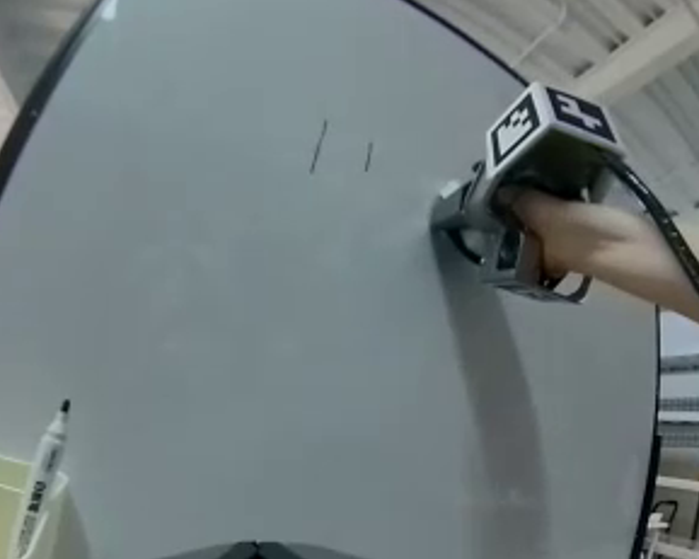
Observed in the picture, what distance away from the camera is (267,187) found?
1.108 ft

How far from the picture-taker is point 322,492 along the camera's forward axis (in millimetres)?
286

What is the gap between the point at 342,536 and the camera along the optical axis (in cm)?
28.3

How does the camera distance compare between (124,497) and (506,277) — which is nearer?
(124,497)

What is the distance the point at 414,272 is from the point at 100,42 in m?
0.400

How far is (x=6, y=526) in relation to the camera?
0.403 feet

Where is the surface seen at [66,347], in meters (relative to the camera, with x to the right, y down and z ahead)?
(-0.207, 0.042, 0.215)

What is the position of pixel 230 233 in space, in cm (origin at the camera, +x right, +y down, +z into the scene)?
(-10.0, -4.2, 30.7)

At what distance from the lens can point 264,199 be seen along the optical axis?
0.333 m

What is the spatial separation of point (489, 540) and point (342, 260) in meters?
0.379

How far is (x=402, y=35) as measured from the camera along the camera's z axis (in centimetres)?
51.8

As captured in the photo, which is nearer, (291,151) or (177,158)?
(177,158)

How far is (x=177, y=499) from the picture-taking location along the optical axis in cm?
22.4

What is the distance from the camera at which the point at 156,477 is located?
221mm

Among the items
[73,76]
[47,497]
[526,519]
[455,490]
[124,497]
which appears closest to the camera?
[47,497]

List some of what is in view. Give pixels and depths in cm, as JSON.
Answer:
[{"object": "marker", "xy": [42, 465], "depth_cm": 13.9}]

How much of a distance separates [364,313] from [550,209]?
18.1 cm

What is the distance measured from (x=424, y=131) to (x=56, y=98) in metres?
0.407
